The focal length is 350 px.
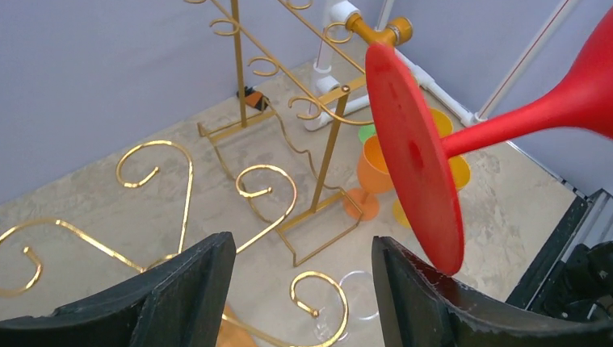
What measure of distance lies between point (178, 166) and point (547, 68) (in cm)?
82.0

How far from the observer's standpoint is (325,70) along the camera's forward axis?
638 mm

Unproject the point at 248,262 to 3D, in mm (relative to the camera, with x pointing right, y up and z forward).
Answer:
(-99, -153, 596)

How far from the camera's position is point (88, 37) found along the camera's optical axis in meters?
0.518

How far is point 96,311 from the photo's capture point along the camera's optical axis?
0.071 metres

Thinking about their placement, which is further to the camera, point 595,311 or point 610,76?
point 595,311

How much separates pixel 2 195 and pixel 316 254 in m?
0.537

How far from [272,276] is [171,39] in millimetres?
445

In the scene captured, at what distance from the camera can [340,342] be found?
54.1cm

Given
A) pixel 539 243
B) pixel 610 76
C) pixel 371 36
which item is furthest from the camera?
pixel 539 243

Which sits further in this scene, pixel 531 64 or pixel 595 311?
pixel 531 64

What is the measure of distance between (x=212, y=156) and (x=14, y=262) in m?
0.357

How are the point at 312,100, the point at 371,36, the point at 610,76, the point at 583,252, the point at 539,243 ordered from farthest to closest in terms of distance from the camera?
the point at 539,243
the point at 583,252
the point at 371,36
the point at 312,100
the point at 610,76

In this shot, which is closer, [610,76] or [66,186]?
[610,76]

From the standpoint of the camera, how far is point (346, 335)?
54.8 cm

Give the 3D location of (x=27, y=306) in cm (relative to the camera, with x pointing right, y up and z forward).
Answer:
(-41.0, -19.5, 51.5)

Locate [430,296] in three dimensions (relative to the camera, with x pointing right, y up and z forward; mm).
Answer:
(30, -29, 81)

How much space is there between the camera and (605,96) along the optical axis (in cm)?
9.6

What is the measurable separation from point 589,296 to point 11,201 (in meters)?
1.003

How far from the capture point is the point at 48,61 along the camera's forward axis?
0.505m

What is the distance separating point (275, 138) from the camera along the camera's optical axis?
76.0 cm

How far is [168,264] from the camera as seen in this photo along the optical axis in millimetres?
107

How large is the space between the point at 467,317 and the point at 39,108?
65.7cm
